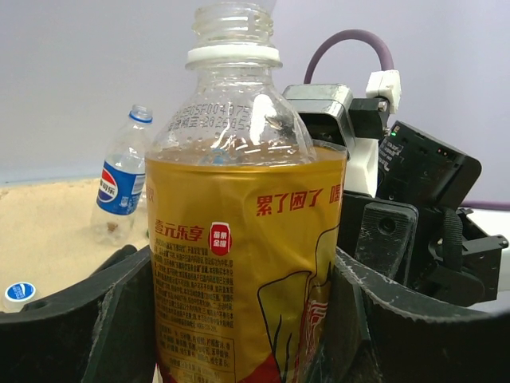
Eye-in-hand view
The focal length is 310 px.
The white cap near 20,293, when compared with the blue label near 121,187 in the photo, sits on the left.
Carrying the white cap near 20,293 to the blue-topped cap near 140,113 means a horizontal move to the right in the frame.
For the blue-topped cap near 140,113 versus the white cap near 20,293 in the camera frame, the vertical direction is up.
